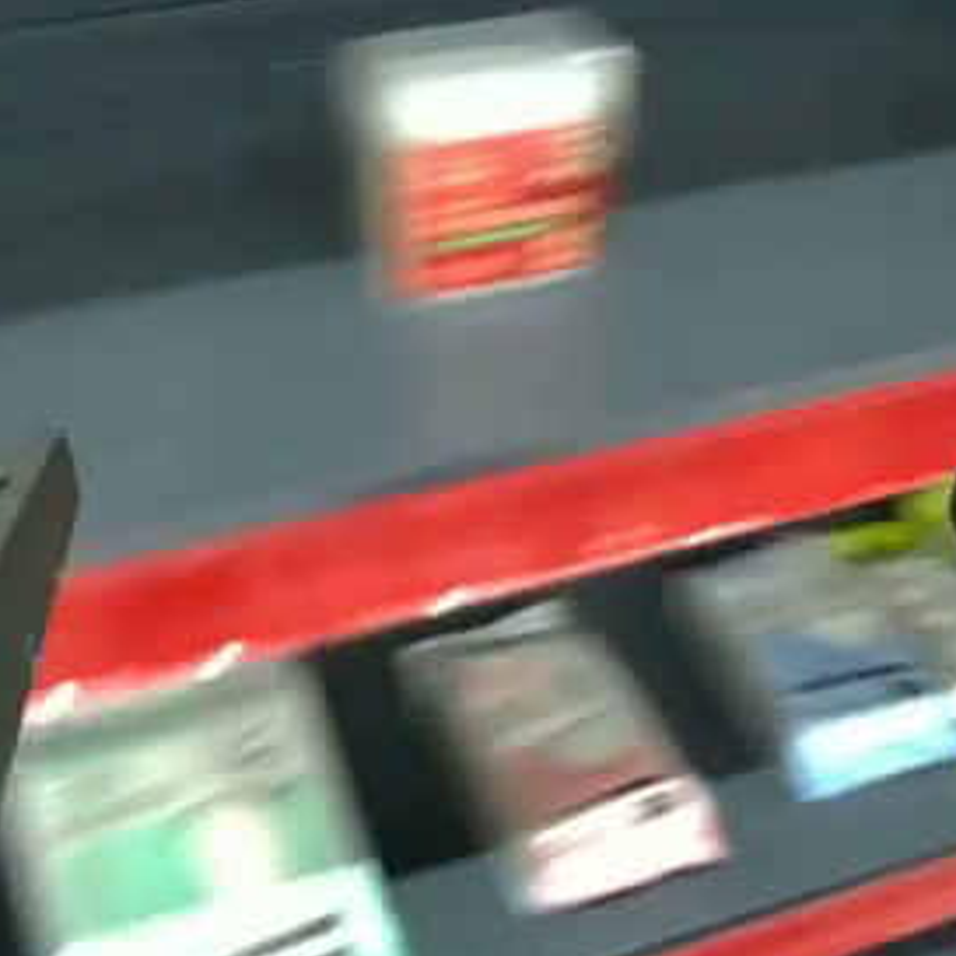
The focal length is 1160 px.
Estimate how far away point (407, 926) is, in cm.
70.4
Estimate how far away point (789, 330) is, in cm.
42.2
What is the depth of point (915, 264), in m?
0.46
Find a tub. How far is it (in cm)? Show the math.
Location: (488, 152)
Edges: (478, 24), (516, 284)
Apparent size = sqrt((516 - 478)^2 + (284 - 24)^2) = 263 px
Physical size ≈ 9.8 cm
Depth = focal length * physical size / apparent size = 1160 * 9.8 / 263 = 43.2 cm
